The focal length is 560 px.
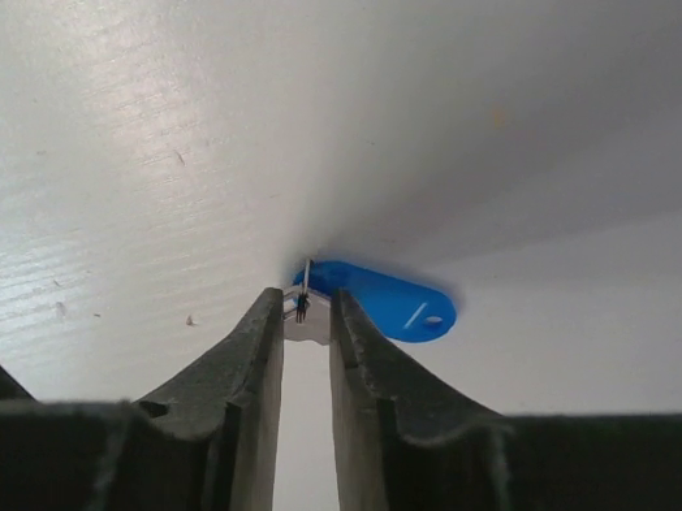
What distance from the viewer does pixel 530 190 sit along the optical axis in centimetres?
13.9

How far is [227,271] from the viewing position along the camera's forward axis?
0.153 meters

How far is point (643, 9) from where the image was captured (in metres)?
0.111

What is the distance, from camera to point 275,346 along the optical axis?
0.388 feet

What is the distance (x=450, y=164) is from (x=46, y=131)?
0.094 meters

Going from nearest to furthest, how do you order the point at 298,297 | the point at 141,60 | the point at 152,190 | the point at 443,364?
the point at 141,60
the point at 152,190
the point at 298,297
the point at 443,364

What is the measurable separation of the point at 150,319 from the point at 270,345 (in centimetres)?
7.1

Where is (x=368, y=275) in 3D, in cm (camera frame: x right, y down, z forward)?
(0.7, 0.5, 15.3)

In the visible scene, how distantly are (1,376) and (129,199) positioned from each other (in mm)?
106

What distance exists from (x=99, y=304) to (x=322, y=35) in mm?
102

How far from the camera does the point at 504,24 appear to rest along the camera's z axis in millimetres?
112

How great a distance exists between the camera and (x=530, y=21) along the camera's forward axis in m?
0.112

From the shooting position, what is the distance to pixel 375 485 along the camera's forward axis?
63 millimetres

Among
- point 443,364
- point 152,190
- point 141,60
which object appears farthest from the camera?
point 443,364

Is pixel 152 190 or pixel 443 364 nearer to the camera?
pixel 152 190

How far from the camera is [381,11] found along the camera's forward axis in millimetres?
109

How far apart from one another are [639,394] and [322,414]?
0.109 metres

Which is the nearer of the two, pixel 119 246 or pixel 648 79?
pixel 648 79

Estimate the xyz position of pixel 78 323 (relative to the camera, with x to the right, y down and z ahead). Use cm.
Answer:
(-7.9, 2.0, 16.6)

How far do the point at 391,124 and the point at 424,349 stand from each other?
80 millimetres

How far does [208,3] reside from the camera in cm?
10.6

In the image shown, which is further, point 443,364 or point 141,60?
point 443,364

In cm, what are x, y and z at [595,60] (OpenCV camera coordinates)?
(5.3, -4.1, 11.7)
